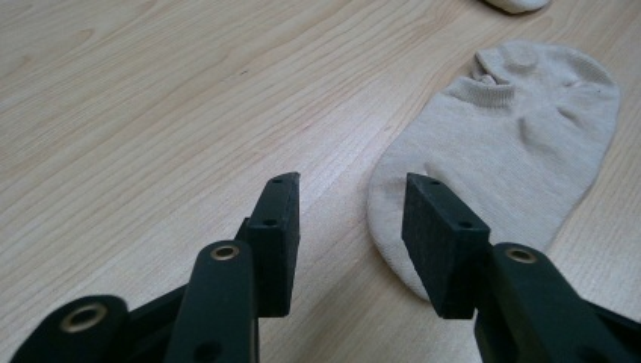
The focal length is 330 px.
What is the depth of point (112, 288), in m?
0.135
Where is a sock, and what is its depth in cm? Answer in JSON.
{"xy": [508, 135], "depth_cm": 17.0}
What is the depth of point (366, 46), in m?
0.218
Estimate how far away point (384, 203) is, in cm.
15.1
